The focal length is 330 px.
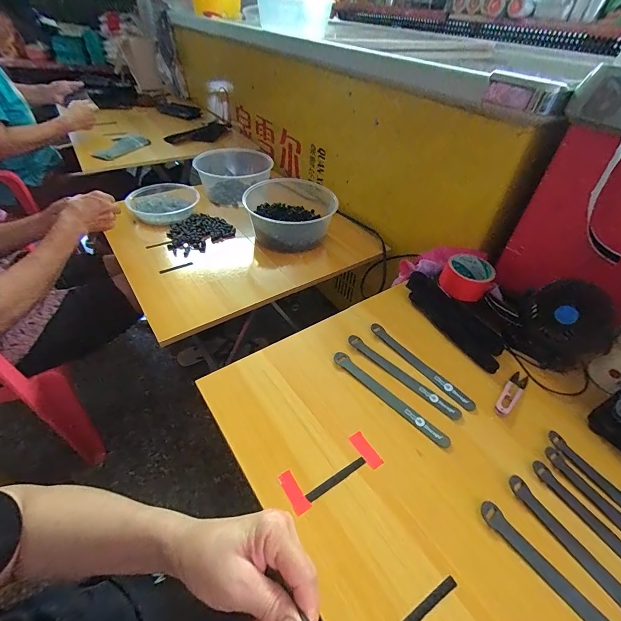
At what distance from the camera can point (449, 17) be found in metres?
2.114

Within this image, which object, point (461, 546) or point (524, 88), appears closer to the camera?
point (461, 546)

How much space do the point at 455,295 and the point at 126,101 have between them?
6.136 feet

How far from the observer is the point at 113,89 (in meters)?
1.572

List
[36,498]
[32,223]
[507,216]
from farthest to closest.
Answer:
[32,223], [507,216], [36,498]

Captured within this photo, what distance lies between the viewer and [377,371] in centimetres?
52.1

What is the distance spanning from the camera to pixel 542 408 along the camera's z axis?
485mm

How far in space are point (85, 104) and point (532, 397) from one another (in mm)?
1597

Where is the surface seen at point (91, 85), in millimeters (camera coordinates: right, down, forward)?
(-1003, -1028, 1513)

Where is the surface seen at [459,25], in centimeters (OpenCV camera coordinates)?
(91.0, -173.4, 201.2)

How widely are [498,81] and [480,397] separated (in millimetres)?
504

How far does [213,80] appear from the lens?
70.70 inches

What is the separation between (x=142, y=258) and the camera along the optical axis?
32.56 inches

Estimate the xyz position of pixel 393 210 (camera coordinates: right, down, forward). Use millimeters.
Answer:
(229, -278, 917)

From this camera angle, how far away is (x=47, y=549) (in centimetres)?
28.3

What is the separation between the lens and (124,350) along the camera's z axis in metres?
1.227

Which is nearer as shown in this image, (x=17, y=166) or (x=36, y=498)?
(x=36, y=498)

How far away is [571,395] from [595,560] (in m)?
0.226

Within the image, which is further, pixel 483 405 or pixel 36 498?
pixel 483 405

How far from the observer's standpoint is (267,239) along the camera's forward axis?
814 millimetres

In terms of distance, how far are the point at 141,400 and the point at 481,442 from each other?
1061mm

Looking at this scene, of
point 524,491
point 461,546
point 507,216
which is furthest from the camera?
point 507,216

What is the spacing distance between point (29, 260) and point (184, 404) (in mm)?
652
